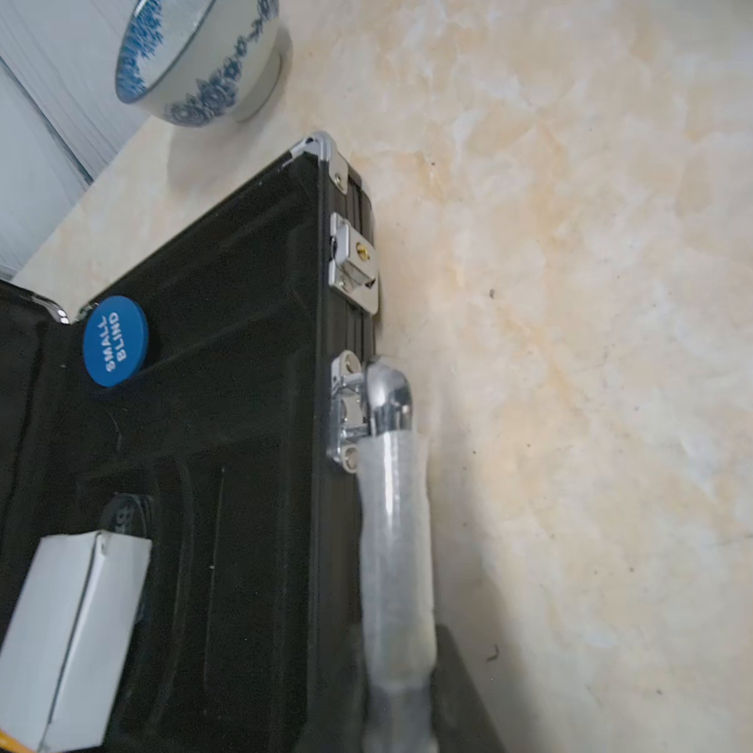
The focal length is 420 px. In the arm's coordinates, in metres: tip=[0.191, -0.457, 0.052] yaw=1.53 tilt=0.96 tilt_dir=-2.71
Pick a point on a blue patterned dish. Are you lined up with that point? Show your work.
Blue patterned dish: pixel (201, 61)
Where the gripper would land if lowered vertically: (453, 620)
Offset right in the picture ~ -0.103 m
Offset up in the picture ~ 0.245 m
Picture right, in the arm's axes = (cos(yaw), sin(yaw)) = (cos(1.53), sin(1.53)) = (0.041, 0.999)
Picture up, in the arm's axes = (-sin(yaw), cos(yaw)) = (-0.999, 0.041)
Move = offset right * picture right + offset up * picture up = -0.103 * (0.041, 0.999) + 0.245 * (-0.999, 0.041) = (-0.249, -0.093) m
Goal = tip + move = (0.191, -0.457) + (-0.249, -0.093) = (-0.058, -0.550) m
Length of the move = sqrt((-0.249)**2 + (-0.093)**2) = 0.266 m
Lined up (within 0.02 m)? 0.266 >= 0.02, so no
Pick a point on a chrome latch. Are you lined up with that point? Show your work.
Chrome latch: pixel (356, 260)
Where the gripper would land if lowered vertically: (453, 620)
Offset right in the picture ~ -0.011 m
Offset up in the picture ~ 0.101 m
Picture right, in the arm's axes = (cos(yaw), sin(yaw)) = (cos(1.53), sin(1.53)) = (0.041, 0.999)
Picture up, in the arm's axes = (-sin(yaw), cos(yaw)) = (-0.999, 0.041)
Move = offset right * picture right + offset up * picture up = -0.011 * (0.041, 0.999) + 0.101 * (-0.999, 0.041) = (-0.101, -0.007) m
Goal = tip + move = (0.191, -0.457) + (-0.101, -0.007) = (0.090, -0.464) m
Length of the move = sqrt((-0.101)**2 + (-0.007)**2) = 0.101 m
Lined up (within 0.02 m)? 0.101 >= 0.02, so no
